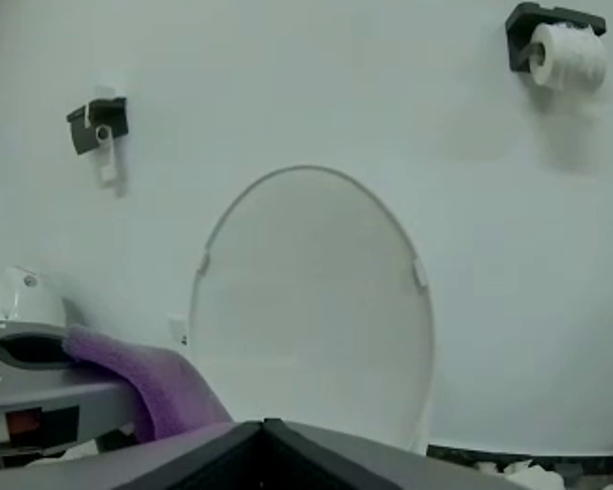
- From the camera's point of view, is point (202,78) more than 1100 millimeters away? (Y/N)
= N
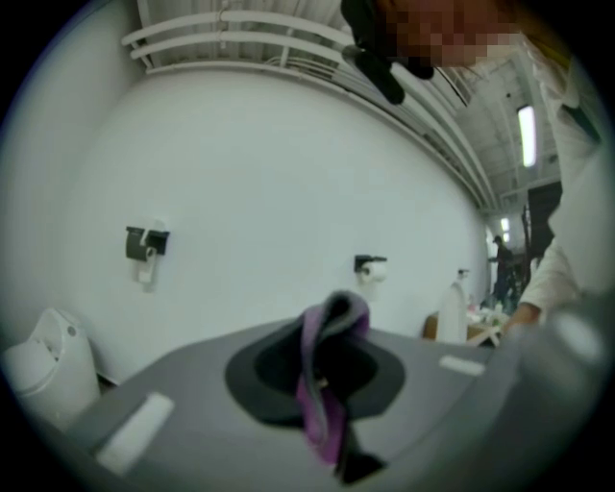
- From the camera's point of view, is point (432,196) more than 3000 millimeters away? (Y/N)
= N
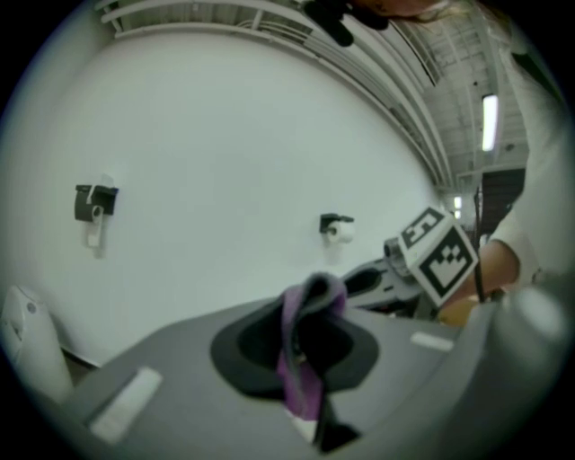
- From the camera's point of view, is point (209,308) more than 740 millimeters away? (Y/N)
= N
